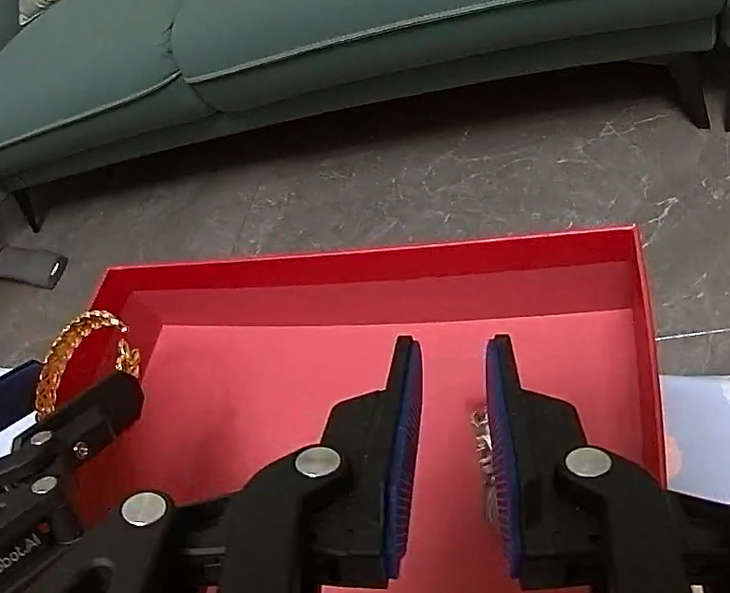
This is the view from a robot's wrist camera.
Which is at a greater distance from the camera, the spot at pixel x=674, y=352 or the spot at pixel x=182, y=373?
the spot at pixel x=674, y=352
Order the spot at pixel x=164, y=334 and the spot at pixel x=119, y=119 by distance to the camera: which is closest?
the spot at pixel x=164, y=334
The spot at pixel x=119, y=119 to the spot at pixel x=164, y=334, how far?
621 mm
